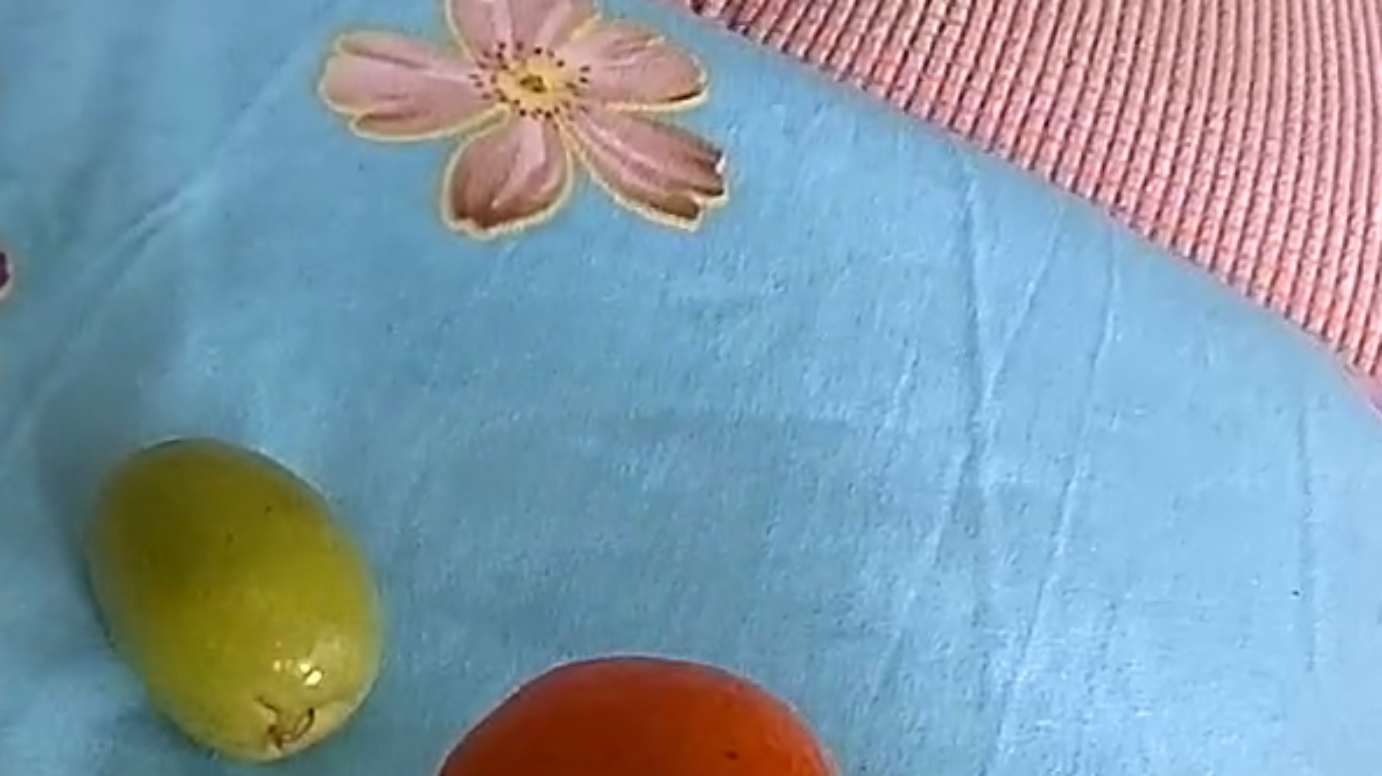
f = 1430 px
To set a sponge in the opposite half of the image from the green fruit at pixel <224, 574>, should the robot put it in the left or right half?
right

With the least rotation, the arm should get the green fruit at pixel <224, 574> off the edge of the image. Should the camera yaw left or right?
right

